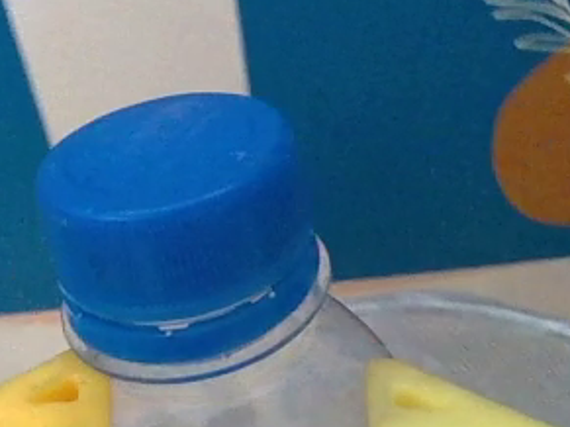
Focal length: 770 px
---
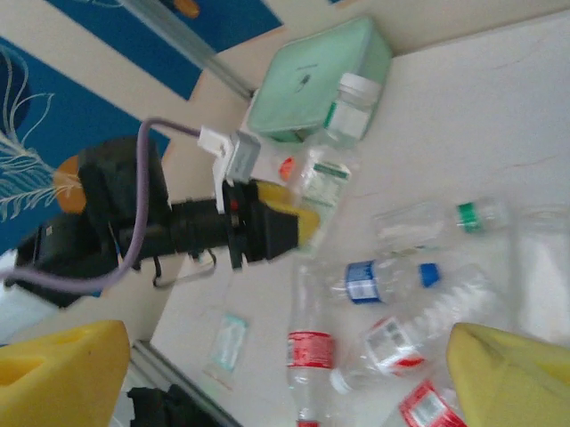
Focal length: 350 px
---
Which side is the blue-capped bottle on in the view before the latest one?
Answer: left
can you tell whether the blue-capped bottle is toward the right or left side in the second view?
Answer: right
